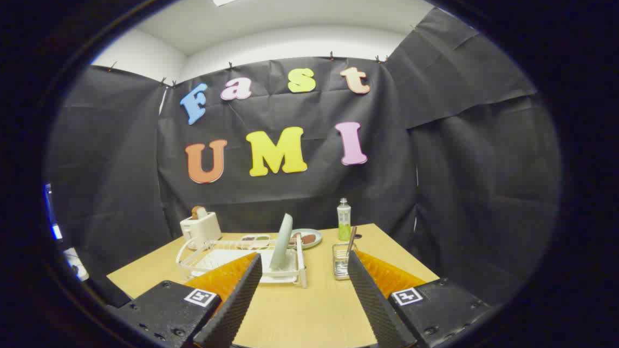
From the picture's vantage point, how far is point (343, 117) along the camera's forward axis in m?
1.036

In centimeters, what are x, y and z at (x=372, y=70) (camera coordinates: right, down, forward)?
(48.9, -92.8, 104.7)

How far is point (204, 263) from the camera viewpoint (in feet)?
1.476

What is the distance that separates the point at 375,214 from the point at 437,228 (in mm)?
428

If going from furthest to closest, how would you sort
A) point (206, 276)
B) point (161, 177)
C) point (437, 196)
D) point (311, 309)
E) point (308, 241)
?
point (161, 177) > point (437, 196) > point (308, 241) > point (311, 309) > point (206, 276)

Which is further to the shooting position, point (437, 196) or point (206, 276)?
point (437, 196)

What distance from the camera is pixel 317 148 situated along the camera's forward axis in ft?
3.368

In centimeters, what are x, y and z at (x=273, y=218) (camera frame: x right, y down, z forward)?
(-21.5, 30.8, 100.4)

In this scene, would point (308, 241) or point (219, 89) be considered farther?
point (219, 89)

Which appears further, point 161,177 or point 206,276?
point 161,177

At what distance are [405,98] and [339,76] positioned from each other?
49.6 cm

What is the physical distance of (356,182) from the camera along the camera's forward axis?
102.6 cm

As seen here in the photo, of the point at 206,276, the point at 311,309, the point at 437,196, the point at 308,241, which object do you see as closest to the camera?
the point at 206,276

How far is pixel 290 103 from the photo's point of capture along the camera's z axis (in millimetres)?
1021

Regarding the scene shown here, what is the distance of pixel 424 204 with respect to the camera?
36.26 inches

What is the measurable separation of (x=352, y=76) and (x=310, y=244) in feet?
4.058

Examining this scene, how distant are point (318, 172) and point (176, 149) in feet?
3.282

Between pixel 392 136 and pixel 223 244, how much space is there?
1.194 m

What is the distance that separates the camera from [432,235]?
31.39 inches

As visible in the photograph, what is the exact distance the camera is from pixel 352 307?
0.259 m

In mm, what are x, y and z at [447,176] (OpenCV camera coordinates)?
(747, -4, 726)

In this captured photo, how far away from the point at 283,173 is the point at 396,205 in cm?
74.8

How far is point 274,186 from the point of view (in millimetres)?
1010
